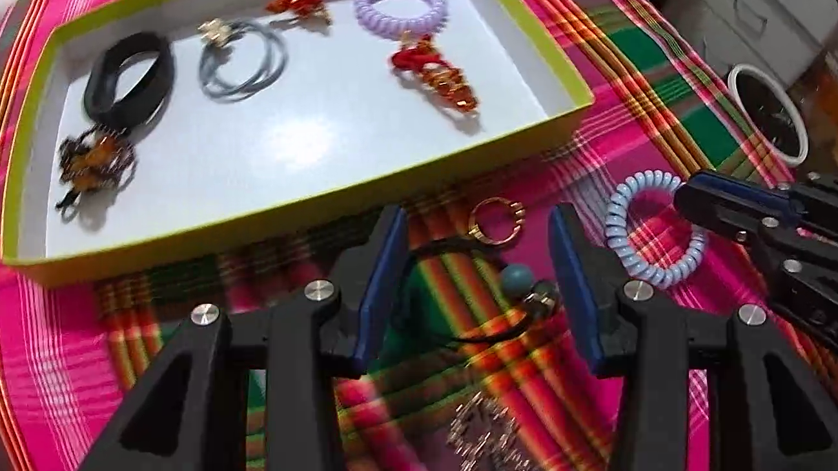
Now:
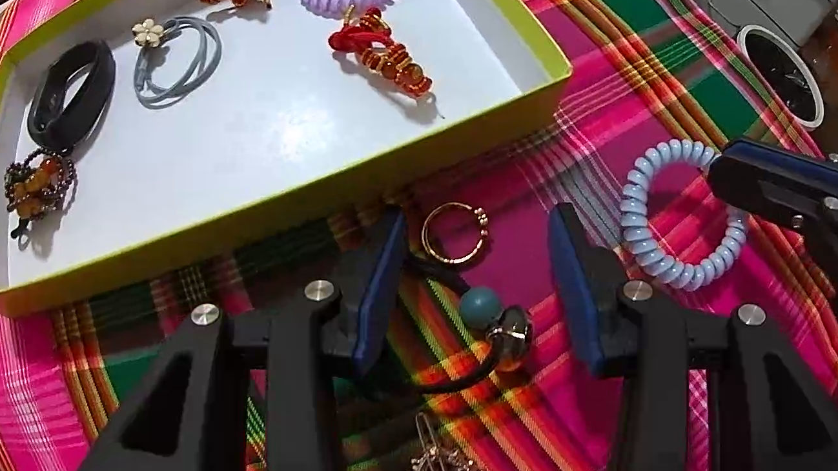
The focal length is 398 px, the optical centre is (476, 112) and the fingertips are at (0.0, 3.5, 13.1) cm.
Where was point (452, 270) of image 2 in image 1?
[493, 249]
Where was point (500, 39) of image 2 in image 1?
[531, 69]
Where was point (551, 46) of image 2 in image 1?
[575, 78]
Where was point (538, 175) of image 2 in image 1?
[560, 181]
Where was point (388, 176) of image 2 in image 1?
[439, 176]
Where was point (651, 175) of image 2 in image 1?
[630, 197]
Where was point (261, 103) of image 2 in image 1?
[326, 107]
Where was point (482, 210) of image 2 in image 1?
[518, 204]
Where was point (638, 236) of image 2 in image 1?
[620, 243]
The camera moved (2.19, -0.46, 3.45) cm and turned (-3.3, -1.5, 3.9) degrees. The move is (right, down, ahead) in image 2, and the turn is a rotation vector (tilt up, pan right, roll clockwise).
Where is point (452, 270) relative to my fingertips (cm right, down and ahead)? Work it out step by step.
In image 1: (493, 249)
Lens distortion: small
Corrected for the turn = (493, 249) rotated by (3.3, 1.5, -3.9) degrees = (511, 222)
Disparity in x = 511 - 452 = 59 px
Pixels from centre = 511 - 476 = 35 px
Depth = (focal length × move right - pixels from centre × move ahead) / disparity = (398 × 2.19 - 35 × 3.45) / 59 = (871.62 - 120.75) / 59 = 750.87 / 59 = 12.7 cm
Right of the camera ≈ -0.8 cm
Down from the camera ≈ 5.3 cm
Offset = (right, down, depth) - fingertips = (-0.8, 5.3, 12.7) - (0.0, 3.5, 13.1) = (-0.8, 1.8, -0.4) cm
Is that point where the fingertips would close? maybe
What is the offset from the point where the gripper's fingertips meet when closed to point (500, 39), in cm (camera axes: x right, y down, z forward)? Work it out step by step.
In image 1: (531, 69)
Lens distortion: small
Corrected for the turn = (531, 69) rotated by (3.3, 1.5, -3.9) degrees = (538, 41)
Disparity in x = 538 - 500 = 38 px
Pixels from centre = 538 - 476 = 62 px
Depth = (focal length × move right - pixels from centre × move ahead) / disparity = (398 × 2.19 - 62 × 3.45) / 38 = (871.62 - 213.9) / 38 = 657.72 / 38 = 17.3 cm
Right of the camera = (x - centre x) × depth / focal length = (500 - 476) × 17.3 / 398 = 1.0 cm
Down from the camera = (y - centre y) × depth / focal length = (39 - 112) × 17.3 / 398 = -3.2 cm
Offset = (right, down, depth) - fingertips = (1.0, -3.2, 17.3) - (0.0, 3.5, 13.1) = (1.0, -6.7, 4.2) cm
Is that point where the fingertips would close? no
